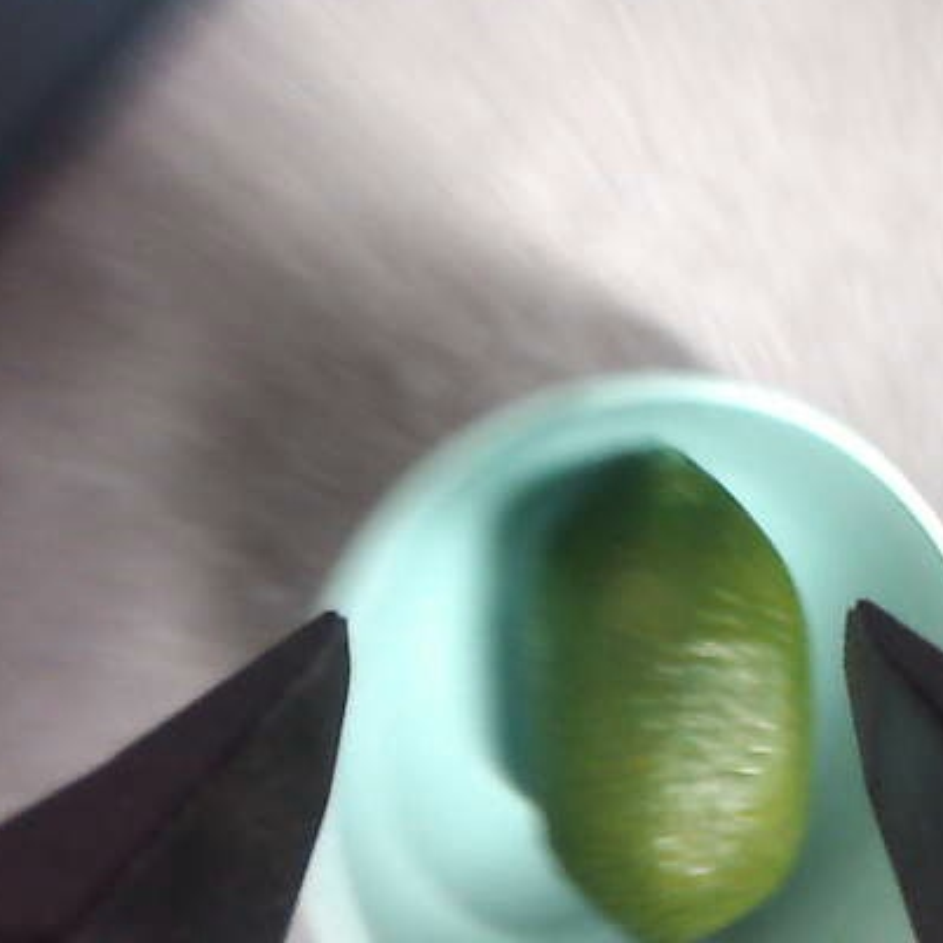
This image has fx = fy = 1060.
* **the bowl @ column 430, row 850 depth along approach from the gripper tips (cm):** 5.4
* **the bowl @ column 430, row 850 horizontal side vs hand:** left
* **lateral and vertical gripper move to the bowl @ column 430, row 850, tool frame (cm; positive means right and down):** -3.3, 8.4
